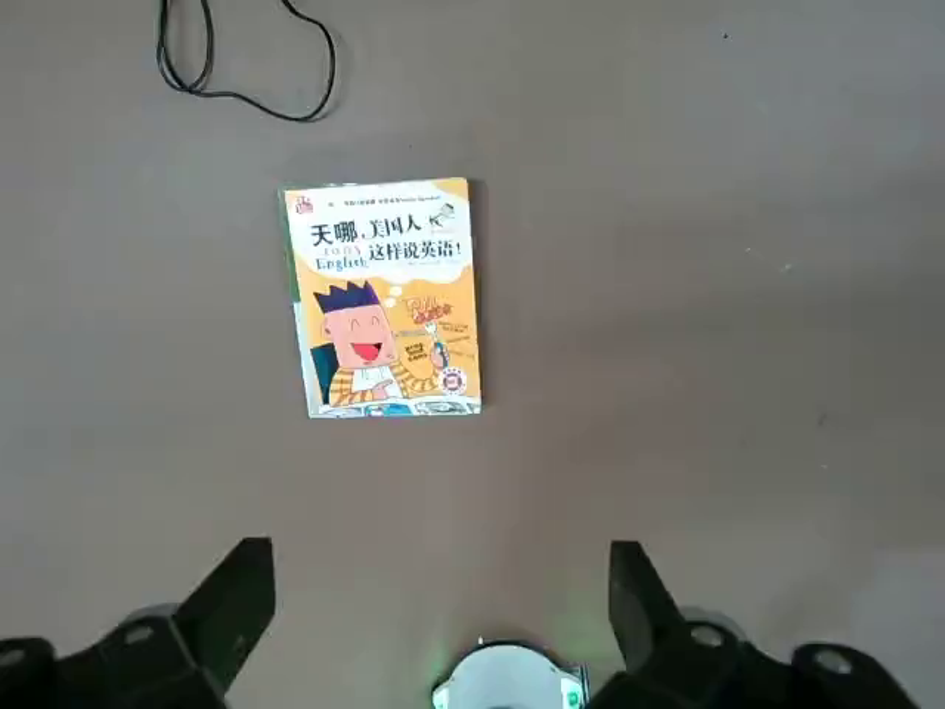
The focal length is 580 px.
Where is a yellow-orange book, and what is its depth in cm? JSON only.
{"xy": [386, 299], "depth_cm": 57.8}
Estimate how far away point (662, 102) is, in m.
0.532
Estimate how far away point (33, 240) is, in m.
0.596
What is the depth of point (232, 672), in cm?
11.6
